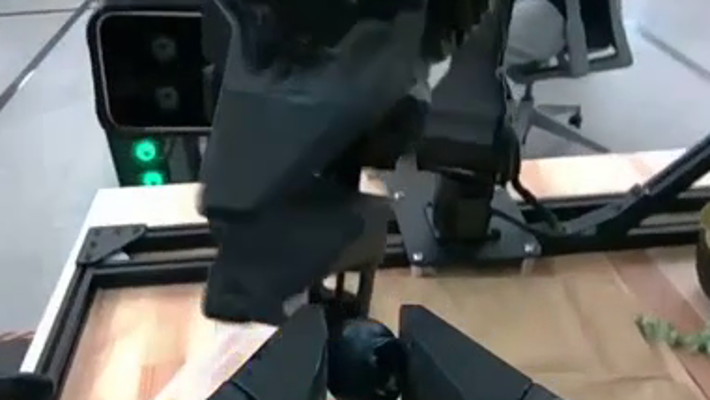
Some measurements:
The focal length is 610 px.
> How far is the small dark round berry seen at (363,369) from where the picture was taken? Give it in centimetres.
9.9 centimetres
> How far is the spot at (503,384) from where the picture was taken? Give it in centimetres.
7.4 centimetres
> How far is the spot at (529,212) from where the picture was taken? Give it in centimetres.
63.1 centimetres
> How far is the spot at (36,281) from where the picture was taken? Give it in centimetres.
190.6 centimetres
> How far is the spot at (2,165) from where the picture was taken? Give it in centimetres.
256.1 centimetres
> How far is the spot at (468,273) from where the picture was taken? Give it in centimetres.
57.8 centimetres
